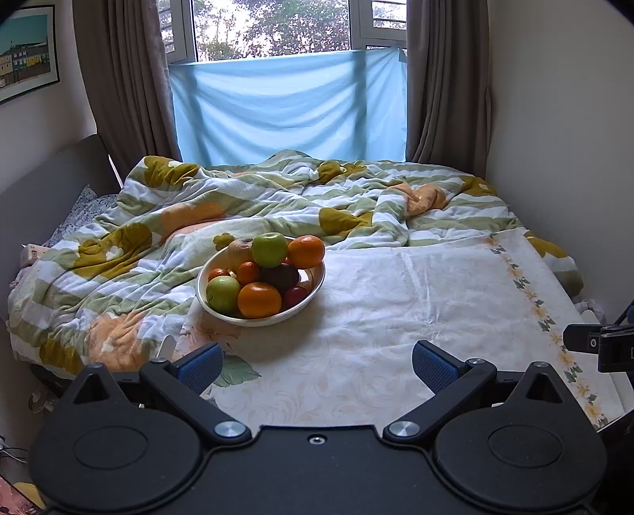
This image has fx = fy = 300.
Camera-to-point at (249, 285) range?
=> 0.381 metres
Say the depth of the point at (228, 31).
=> 1.098 metres
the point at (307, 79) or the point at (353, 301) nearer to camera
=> The point at (353, 301)
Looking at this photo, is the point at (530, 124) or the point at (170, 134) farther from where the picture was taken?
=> The point at (170, 134)
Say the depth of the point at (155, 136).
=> 1.247 metres
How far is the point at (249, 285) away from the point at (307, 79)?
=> 1.378 metres
